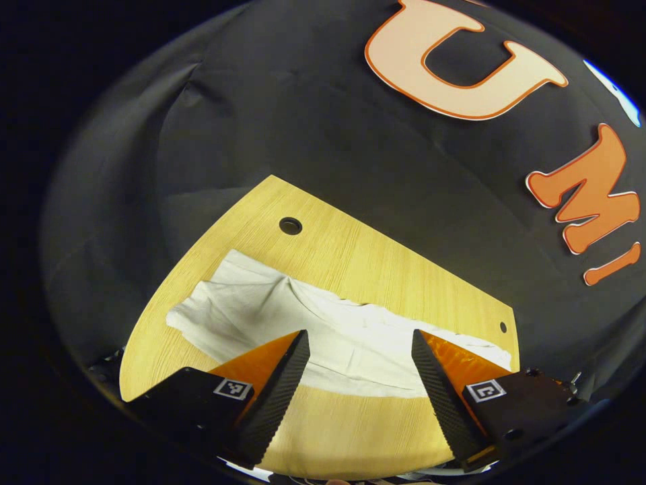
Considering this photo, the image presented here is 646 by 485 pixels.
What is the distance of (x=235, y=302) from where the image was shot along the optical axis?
14.59 inches

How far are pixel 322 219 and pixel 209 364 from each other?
1.625 feet

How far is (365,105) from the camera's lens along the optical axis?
33.7 cm

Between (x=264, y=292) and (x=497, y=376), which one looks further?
(x=264, y=292)

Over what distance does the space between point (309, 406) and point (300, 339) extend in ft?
0.969

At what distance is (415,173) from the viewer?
41.4cm

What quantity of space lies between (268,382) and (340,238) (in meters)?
0.523

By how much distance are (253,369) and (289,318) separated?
1.028 ft

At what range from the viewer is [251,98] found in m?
0.362

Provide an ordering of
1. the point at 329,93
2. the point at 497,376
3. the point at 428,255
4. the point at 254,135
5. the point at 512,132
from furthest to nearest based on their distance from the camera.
1. the point at 428,255
2. the point at 254,135
3. the point at 329,93
4. the point at 512,132
5. the point at 497,376

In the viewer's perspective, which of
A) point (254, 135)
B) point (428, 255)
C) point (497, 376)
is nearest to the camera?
point (497, 376)

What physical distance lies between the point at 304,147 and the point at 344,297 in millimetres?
418

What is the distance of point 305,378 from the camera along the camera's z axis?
310 millimetres

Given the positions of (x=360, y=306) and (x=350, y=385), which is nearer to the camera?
(x=350, y=385)

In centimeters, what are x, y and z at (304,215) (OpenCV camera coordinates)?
(-5.3, -8.6, 59.5)

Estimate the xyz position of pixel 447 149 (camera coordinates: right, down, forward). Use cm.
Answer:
(23.2, -21.0, 33.2)

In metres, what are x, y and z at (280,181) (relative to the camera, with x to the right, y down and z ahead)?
(-0.139, -0.218, 0.654)

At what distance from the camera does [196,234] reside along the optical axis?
571mm

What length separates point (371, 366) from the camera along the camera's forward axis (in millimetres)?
364

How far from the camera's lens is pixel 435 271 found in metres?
0.646

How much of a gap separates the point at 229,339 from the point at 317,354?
0.535 ft

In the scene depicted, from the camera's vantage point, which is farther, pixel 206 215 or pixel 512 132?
pixel 206 215

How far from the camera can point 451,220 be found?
0.463m
